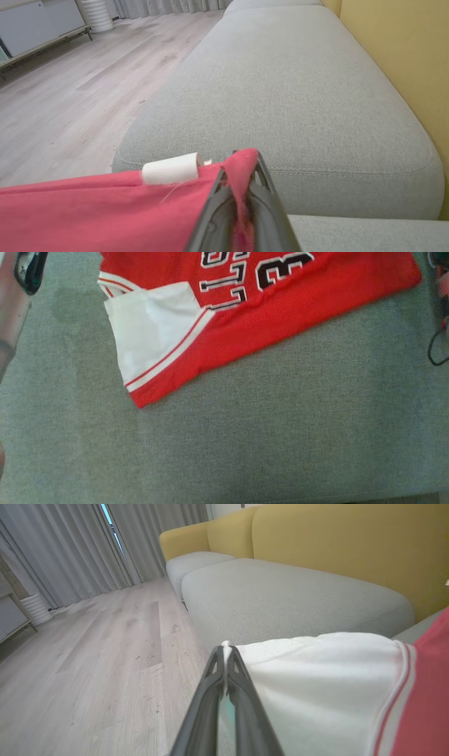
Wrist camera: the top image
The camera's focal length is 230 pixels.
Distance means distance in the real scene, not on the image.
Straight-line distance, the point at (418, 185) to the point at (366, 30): 607 millimetres.
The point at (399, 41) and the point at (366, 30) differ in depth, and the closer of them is the point at (399, 41).
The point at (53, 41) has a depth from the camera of 2198 millimetres.
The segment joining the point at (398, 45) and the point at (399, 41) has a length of 8 millimetres.
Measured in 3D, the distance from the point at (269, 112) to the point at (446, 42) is 313 millimetres.
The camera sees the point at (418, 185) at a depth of 295 millimetres.
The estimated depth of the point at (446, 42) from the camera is 350 millimetres.
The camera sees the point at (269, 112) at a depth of 398 millimetres.
